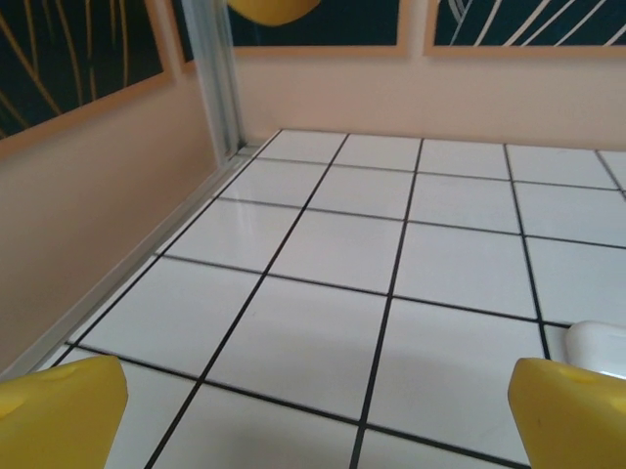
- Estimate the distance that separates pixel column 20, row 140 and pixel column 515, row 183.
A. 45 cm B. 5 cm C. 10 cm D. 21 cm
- A
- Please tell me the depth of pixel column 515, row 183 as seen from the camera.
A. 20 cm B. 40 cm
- B
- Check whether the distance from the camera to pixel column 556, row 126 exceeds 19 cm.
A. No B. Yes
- B
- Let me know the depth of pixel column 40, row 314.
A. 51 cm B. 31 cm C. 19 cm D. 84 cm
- B
